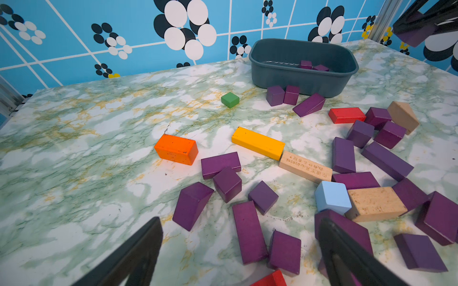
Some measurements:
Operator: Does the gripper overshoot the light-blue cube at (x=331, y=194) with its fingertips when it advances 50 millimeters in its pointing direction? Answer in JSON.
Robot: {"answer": false}
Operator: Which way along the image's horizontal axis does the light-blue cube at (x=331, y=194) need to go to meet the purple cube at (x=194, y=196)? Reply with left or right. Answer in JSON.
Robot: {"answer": "left"}
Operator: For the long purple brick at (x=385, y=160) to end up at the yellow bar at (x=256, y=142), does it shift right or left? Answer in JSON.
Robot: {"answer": "left"}
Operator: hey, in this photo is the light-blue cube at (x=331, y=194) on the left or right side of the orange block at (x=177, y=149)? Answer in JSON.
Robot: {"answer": "right"}
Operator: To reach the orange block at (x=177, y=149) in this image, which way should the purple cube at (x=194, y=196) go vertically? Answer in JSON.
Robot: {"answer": "up"}
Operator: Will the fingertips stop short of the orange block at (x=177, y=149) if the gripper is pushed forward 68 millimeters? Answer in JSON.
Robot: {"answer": true}
